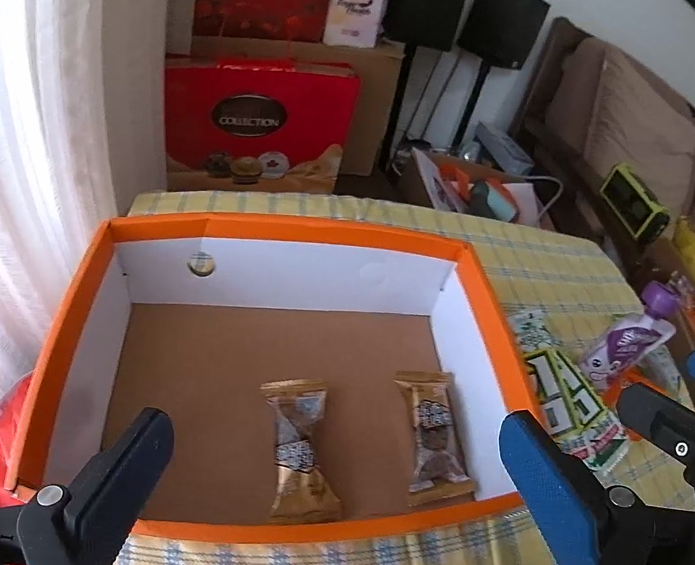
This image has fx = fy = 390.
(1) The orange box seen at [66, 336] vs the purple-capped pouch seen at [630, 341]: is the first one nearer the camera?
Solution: yes
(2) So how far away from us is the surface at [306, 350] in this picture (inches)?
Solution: 10.4 inches
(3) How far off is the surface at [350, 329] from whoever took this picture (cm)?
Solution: 28.3 centimetres
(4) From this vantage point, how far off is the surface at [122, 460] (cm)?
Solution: 7.3 centimetres
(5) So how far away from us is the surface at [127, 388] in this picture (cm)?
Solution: 21.3 centimetres
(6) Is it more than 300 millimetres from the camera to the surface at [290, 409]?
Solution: no
